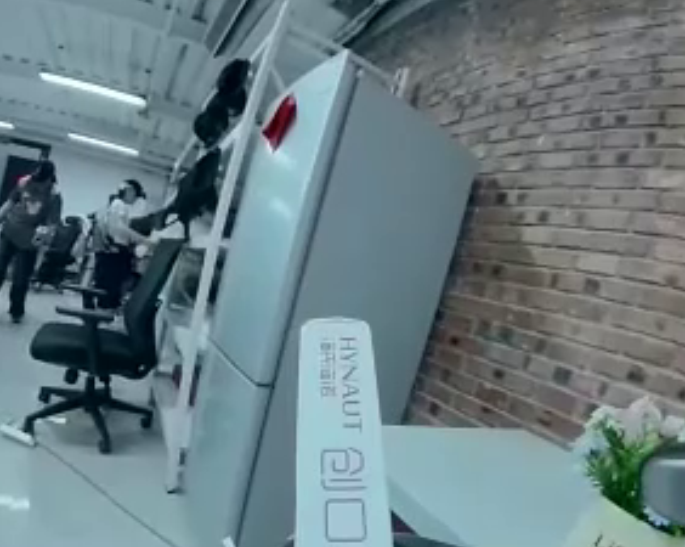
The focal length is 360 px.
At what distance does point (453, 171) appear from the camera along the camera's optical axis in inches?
43.48

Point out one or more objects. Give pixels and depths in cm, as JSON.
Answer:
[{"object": "box", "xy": [341, 455], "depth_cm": 8.7}]

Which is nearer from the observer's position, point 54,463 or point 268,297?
point 268,297

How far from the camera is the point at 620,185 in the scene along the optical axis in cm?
82.6

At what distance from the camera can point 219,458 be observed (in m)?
0.923

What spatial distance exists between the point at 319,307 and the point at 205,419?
1.888 ft

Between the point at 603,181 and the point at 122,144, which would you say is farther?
the point at 122,144

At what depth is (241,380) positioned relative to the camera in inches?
35.40

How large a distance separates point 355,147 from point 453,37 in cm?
105.7

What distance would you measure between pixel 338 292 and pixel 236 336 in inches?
12.43

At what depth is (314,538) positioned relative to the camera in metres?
0.072

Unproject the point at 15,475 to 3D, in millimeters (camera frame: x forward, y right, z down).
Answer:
(932, -1227, 678)

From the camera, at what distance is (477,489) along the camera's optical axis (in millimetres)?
412

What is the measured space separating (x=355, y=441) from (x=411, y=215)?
98.4 cm

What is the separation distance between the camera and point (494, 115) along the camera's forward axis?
1233mm

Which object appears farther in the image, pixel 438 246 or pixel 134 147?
pixel 134 147

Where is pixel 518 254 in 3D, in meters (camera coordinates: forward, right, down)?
(1.026, 0.505, -0.070)

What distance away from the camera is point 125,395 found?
185.3 cm
